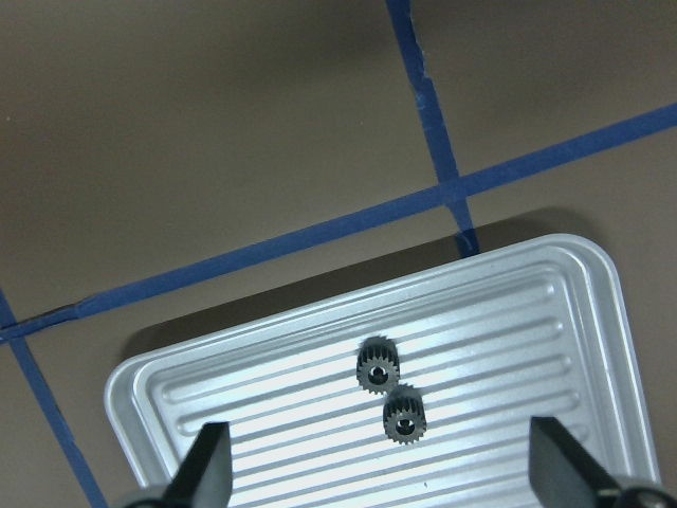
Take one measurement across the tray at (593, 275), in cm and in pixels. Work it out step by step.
Actual size ≈ 26.0 cm
Edge pixels: (128, 463), (635, 353)
Apparent size = sqrt((635 - 128)^2 + (463 - 353)^2) = 519 px
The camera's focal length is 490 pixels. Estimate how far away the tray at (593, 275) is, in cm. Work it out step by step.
Distance from the camera = focal length * actual size / apparent size = 490 * 26.0 / 519 = 24.5 cm
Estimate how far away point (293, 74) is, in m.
0.22
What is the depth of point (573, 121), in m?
0.22
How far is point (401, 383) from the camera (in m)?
0.25
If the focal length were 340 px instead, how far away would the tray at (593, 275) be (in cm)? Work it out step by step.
Distance from the camera = focal length * actual size / apparent size = 340 * 26.0 / 519 = 17.0 cm
